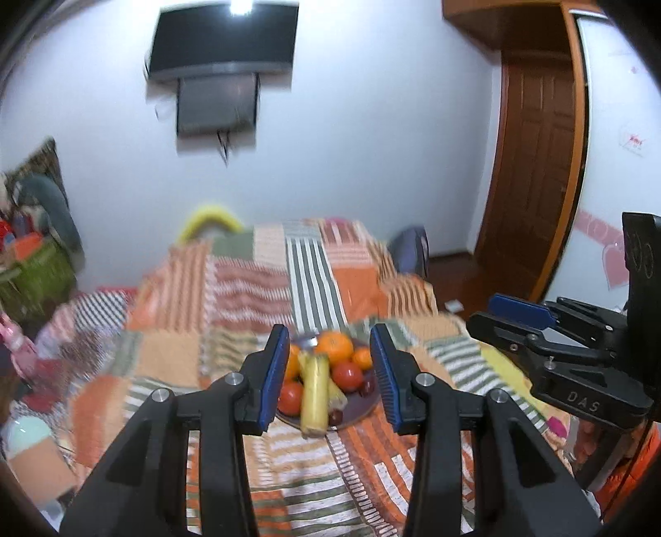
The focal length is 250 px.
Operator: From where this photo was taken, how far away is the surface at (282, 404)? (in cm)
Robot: about 29.8 cm
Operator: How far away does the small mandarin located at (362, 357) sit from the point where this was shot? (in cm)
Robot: about 37.2 cm
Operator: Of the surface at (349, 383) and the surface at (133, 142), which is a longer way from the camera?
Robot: the surface at (133, 142)
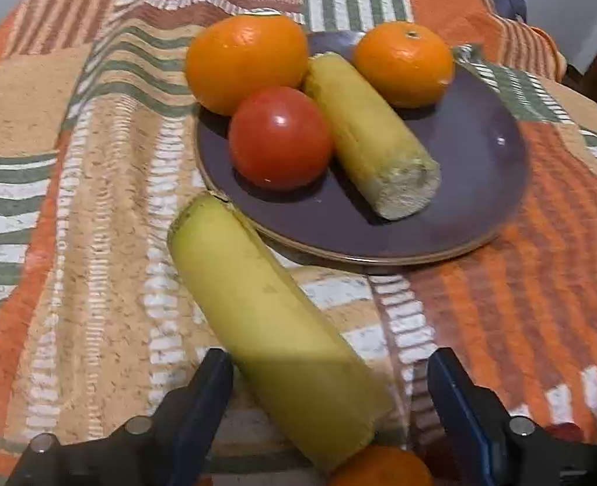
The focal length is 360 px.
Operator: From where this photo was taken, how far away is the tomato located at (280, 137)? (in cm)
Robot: about 14.3 cm
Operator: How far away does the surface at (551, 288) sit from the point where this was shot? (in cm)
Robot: about 14.6 cm
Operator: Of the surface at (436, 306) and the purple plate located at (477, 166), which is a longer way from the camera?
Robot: the purple plate located at (477, 166)
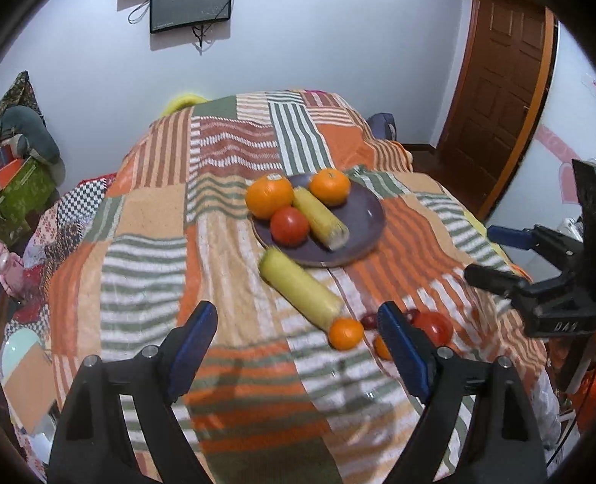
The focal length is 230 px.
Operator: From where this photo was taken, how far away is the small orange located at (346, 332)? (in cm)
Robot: about 19.8 cm
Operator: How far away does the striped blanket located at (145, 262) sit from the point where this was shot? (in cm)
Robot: about 26.3 cm
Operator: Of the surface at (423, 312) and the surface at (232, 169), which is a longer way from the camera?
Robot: the surface at (232, 169)
